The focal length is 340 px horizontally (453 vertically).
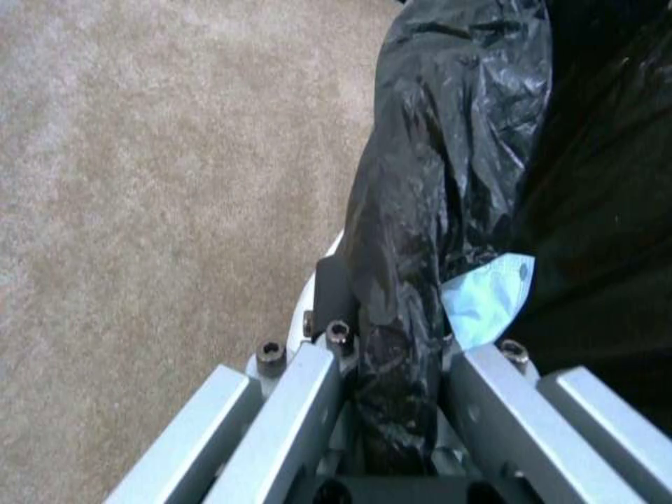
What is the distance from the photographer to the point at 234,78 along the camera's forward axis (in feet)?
1.863

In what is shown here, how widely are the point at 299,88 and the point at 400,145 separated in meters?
0.549

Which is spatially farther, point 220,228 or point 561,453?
point 220,228

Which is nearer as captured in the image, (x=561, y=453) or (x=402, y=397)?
(x=561, y=453)

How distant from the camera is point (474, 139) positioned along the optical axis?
10.1cm

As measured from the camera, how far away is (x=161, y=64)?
0.533 m

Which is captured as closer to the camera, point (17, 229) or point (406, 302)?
point (406, 302)

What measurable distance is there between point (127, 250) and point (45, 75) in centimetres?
24.1

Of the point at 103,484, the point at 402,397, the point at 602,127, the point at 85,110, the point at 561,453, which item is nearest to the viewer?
the point at 561,453

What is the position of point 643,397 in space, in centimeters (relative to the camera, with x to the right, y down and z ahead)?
(15.9, 5.6, 17.6)

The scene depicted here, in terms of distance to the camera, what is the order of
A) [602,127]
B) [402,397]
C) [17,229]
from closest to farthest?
1. [402,397]
2. [602,127]
3. [17,229]

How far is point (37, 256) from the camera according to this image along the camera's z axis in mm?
372

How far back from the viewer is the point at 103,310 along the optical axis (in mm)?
371

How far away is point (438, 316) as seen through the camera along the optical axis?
0.092 meters

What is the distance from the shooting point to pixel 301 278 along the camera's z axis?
45.9 centimetres

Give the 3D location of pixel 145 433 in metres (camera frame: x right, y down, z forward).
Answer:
(-0.190, 0.135, 0.338)

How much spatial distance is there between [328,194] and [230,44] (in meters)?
0.279

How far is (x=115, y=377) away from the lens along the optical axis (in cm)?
35.0

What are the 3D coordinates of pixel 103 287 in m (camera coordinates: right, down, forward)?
(-0.259, 0.029, 0.380)

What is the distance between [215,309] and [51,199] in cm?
21.6

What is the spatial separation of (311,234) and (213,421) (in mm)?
421

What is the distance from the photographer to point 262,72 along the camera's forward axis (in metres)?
0.595

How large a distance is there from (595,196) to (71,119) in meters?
0.568
